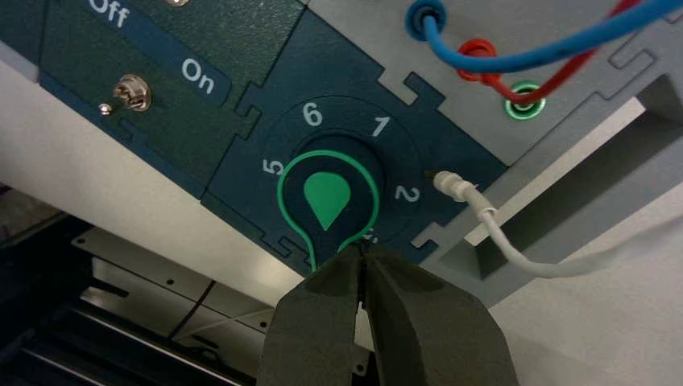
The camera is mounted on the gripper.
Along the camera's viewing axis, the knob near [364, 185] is 0.130 m out.
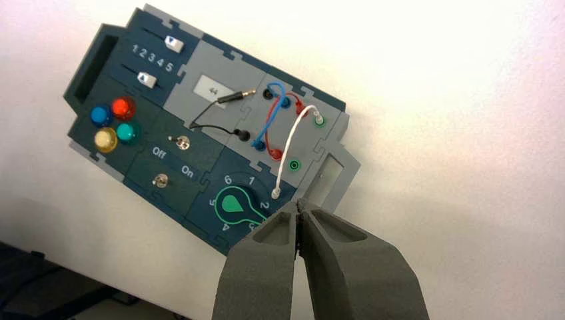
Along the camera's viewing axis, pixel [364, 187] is 0.385 m out.
